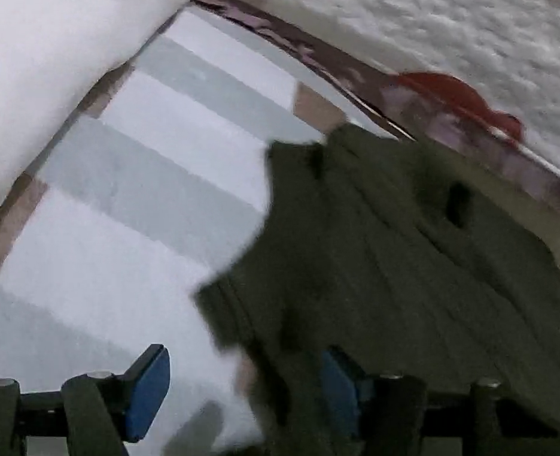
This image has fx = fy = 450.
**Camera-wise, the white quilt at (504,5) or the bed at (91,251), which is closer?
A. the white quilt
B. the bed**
B

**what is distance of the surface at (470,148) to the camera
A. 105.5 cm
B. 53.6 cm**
B

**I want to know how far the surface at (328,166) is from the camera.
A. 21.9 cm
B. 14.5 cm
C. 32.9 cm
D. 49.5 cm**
C

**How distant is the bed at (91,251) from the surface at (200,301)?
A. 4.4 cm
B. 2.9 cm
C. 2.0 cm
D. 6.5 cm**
D

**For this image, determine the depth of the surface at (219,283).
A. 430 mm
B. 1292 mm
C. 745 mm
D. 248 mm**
D

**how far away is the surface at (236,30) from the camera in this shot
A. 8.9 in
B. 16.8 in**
B

